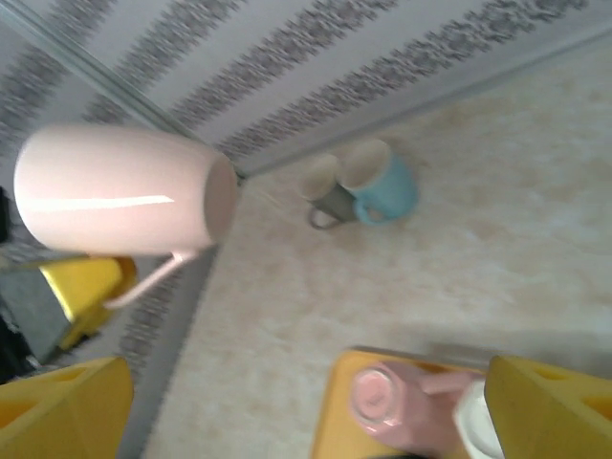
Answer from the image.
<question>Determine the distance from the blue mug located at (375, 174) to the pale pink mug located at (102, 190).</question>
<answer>About 40.8 cm.</answer>
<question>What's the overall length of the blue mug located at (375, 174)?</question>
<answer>About 12.1 cm.</answer>
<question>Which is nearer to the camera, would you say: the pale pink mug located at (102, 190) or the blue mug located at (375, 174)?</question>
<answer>The pale pink mug.</answer>
